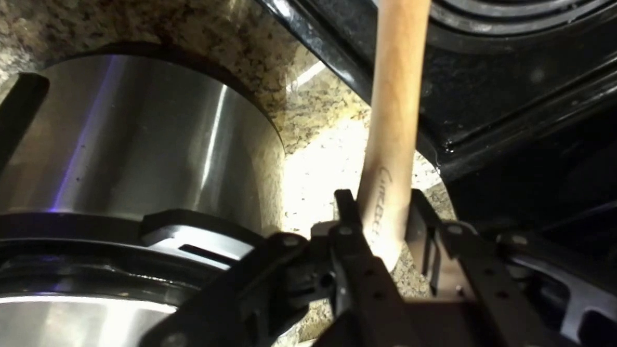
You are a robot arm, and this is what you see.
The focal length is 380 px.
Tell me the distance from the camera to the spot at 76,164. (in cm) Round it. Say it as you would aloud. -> twenty-two centimetres
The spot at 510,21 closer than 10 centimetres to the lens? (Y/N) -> N
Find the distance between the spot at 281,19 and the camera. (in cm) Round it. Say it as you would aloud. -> twenty-four centimetres
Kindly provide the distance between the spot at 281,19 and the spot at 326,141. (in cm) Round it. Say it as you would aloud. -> nineteen centimetres
